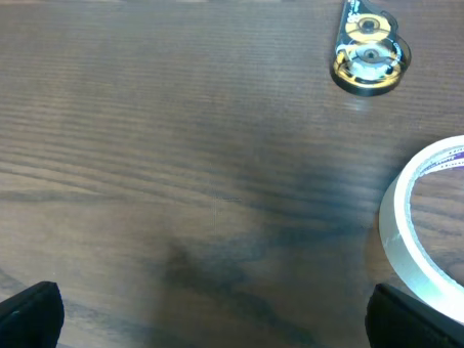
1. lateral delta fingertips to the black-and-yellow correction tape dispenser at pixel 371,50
10.3 cm right to line up with the black-and-yellow correction tape dispenser at pixel 371,50.
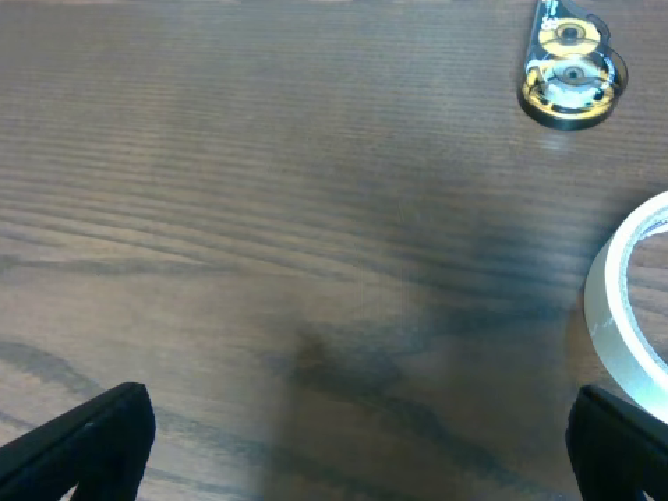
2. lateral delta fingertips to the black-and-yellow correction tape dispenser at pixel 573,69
10.3 cm right to line up with the black-and-yellow correction tape dispenser at pixel 573,69.
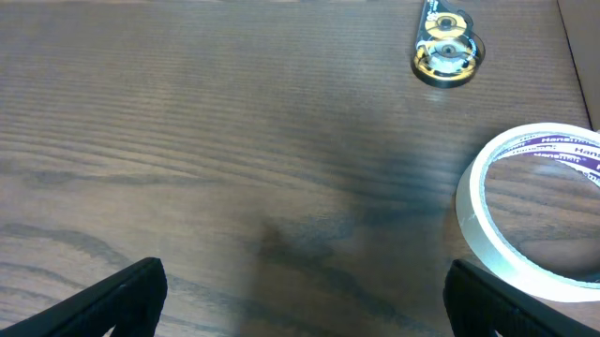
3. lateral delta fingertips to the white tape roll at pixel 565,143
14.7 cm right to line up with the white tape roll at pixel 565,143.
